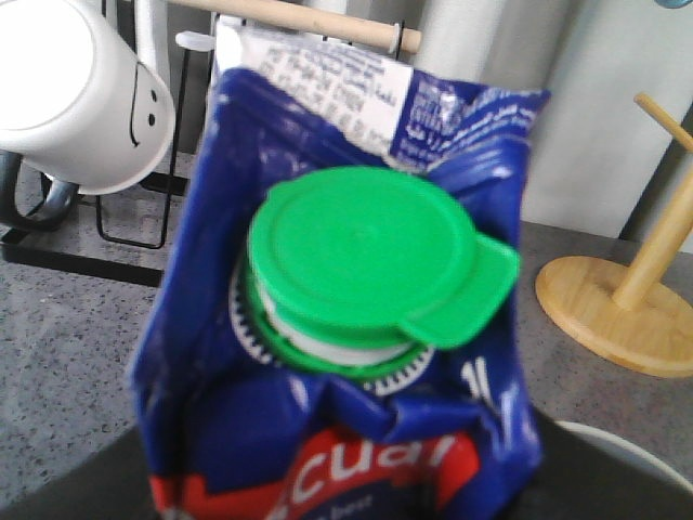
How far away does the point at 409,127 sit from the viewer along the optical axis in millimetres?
82

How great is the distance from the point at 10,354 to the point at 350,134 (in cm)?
28.8

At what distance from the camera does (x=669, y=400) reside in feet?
1.140

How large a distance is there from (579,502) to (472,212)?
1.49 inches

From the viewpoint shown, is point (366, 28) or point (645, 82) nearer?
point (366, 28)

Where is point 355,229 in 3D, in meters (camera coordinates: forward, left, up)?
(0.068, -0.001, 0.001)

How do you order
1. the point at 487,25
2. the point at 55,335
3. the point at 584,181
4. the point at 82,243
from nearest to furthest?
1. the point at 55,335
2. the point at 82,243
3. the point at 487,25
4. the point at 584,181

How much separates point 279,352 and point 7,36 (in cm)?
28.1

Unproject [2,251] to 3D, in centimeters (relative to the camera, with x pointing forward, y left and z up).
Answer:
(35.0, 22.5, -1.0)

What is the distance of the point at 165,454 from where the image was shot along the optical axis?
0.198 ft

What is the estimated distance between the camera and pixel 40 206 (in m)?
0.316

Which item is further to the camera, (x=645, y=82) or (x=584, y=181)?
(x=584, y=181)

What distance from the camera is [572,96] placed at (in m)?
0.466

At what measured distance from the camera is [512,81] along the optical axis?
18.10 inches

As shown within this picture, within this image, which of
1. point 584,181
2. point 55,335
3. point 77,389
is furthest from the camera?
point 584,181

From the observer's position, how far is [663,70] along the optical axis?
0.435 m

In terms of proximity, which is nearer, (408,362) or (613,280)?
(408,362)

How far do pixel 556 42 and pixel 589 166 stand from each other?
116 mm

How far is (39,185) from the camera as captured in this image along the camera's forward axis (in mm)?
434

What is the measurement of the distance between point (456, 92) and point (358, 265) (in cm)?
3.5

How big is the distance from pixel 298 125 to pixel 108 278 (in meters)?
0.317

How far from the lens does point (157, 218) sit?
0.410 metres

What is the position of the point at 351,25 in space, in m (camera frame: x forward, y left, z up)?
(0.311, -0.002, 0.123)
